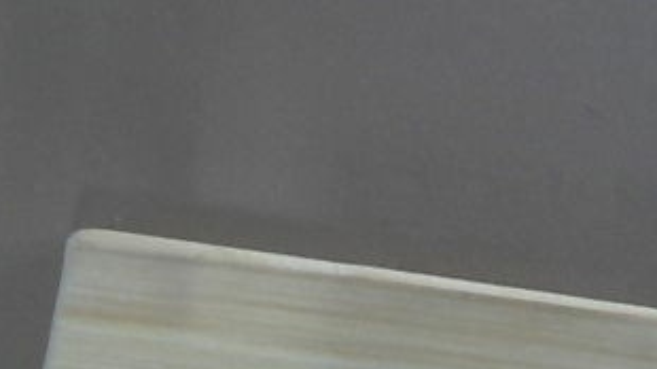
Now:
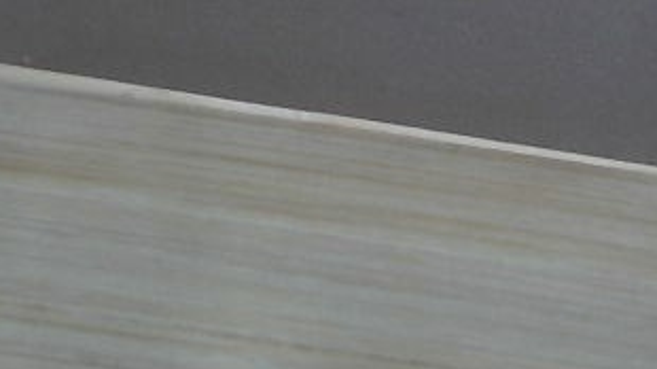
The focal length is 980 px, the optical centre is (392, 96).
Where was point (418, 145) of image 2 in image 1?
[435, 293]
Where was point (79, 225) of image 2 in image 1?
[164, 363]
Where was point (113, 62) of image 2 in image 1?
[187, 220]
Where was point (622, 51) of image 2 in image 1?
[606, 203]
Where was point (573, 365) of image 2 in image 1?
out of view
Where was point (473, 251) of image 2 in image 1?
out of view
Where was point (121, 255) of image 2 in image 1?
out of view
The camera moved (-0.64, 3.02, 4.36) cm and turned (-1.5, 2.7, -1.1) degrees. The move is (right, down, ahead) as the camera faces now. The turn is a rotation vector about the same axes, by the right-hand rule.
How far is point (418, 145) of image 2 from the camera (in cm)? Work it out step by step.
In image 1: (435, 293)
Lens distortion: small
With the camera's turn undone = (435, 293) rotated by (1.5, -2.7, 1.1) degrees = (385, 267)
Shift in y = 267 − 145 = 122 px
Pixels from centre = 267 − 96 = 171 px
Depth = (focal length × move down − pixels from centre × move ahead) ÷ shift = (980 × 3.02 − 171 × 4.36) ÷ 122 = (2959.6 − 745.56) ÷ 122 = 2214.04 ÷ 122 = 18.1 cm
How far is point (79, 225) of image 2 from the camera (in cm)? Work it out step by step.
In image 1: (164, 363)
Lens distortion: small
With the camera's turn undone = (164, 363) rotated by (1.5, -2.7, 1.1) degrees = (112, 334)
Shift in y = 334 − 225 = 109 px
Pixels from centre = 334 − 96 = 238 px
Depth = (focal length × move down − pixels from centre × move ahead) ÷ shift = (980 × 3.02 − 238 × 4.36) ÷ 109 = (2959.6 − 1037.68) ÷ 109 = 1921.92 ÷ 109 = 17.6 cm
